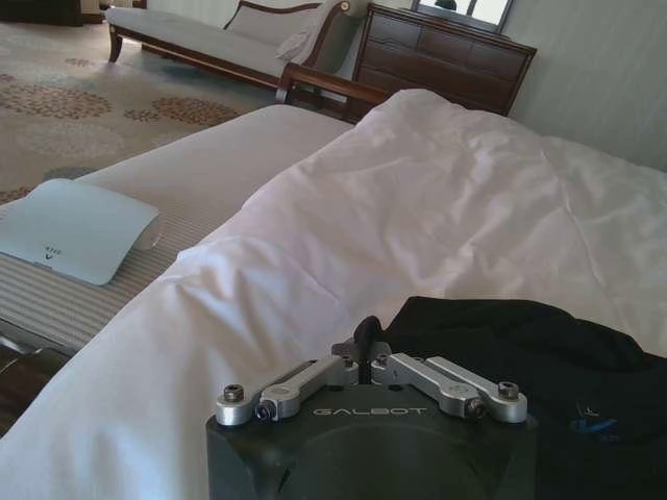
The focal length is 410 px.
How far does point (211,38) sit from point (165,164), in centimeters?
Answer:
244.2cm
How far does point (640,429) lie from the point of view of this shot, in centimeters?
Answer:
30.7cm
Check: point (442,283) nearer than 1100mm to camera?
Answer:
yes
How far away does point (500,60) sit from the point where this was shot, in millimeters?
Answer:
2652mm
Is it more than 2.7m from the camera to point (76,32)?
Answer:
yes
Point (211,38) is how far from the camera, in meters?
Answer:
2.933m
